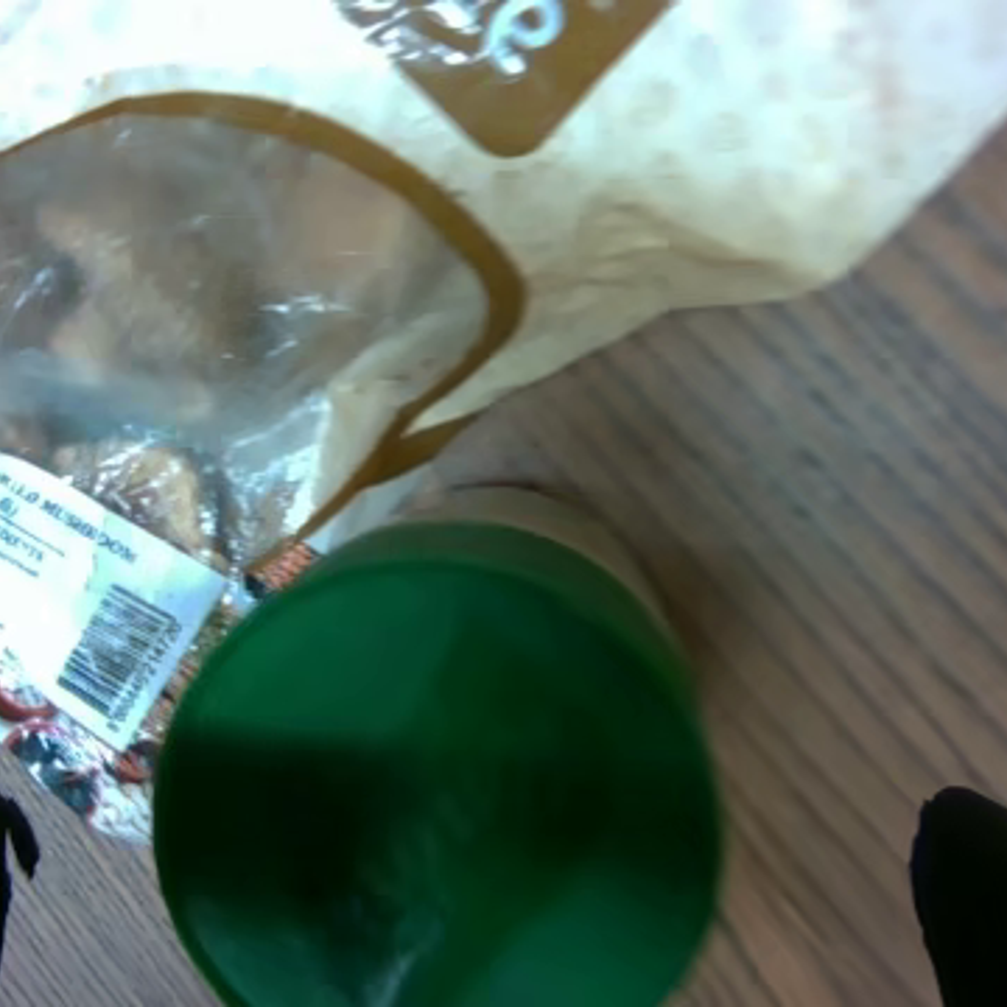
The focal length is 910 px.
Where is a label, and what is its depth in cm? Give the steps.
Pixel: (82, 597)
Opposite edges: (17, 659), (109, 512)
Apparent span = √((109 − 17)² + (659 − 512)²) = 173 px
Actual span ≈ 3.3 cm
Distance = focal length × actual span / apparent span = 910 × 3.3 / 173 = 17.4 cm
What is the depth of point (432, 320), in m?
0.146
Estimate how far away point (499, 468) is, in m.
0.182
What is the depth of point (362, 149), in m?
0.116
